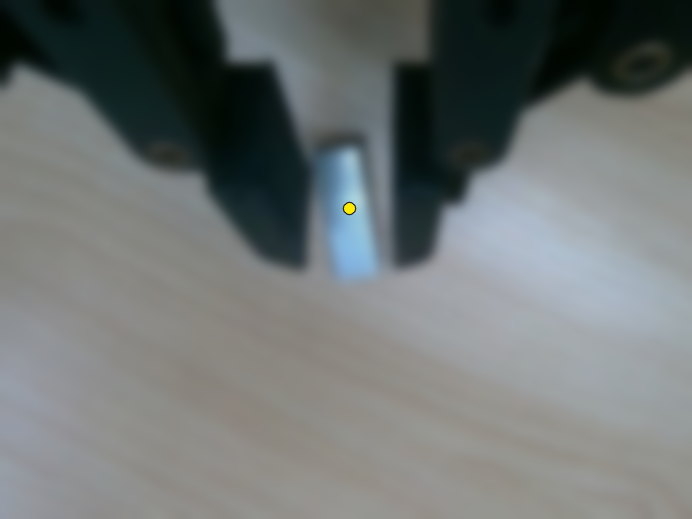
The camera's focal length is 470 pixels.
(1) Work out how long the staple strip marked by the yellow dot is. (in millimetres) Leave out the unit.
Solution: 31
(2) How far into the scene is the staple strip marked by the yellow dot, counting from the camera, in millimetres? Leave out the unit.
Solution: 106
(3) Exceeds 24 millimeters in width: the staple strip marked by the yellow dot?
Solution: No.
